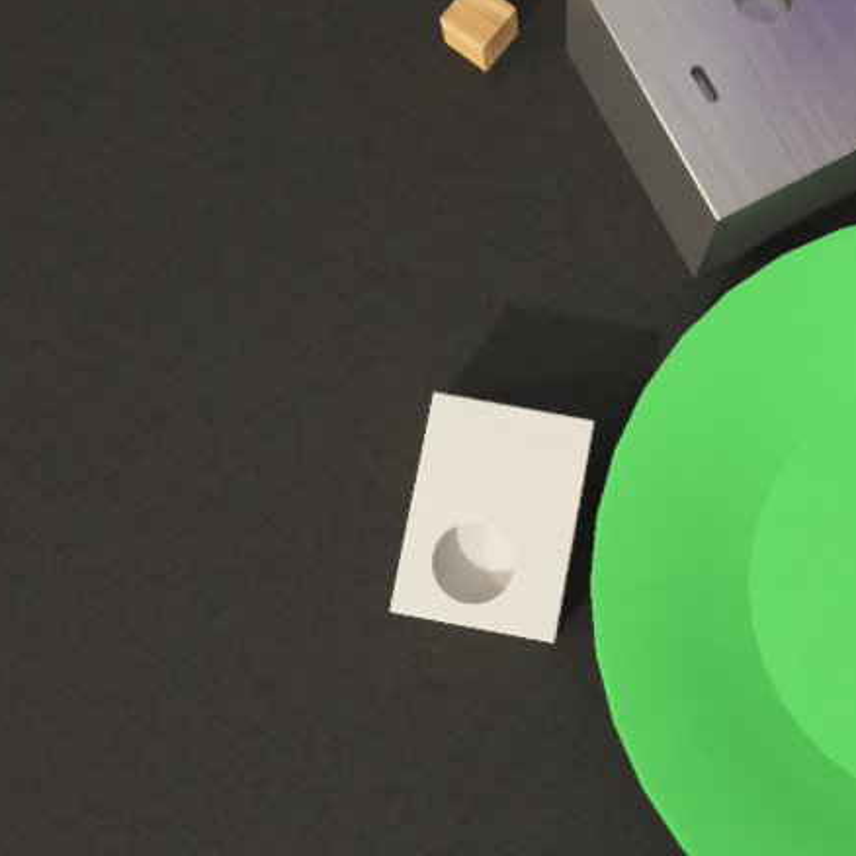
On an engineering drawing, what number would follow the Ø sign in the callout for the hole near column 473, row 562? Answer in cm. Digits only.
3
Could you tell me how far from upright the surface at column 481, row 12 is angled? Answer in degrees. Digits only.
90
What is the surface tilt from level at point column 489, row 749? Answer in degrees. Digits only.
0
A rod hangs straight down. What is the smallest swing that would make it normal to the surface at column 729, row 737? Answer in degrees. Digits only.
23
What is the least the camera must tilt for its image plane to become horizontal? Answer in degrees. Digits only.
10
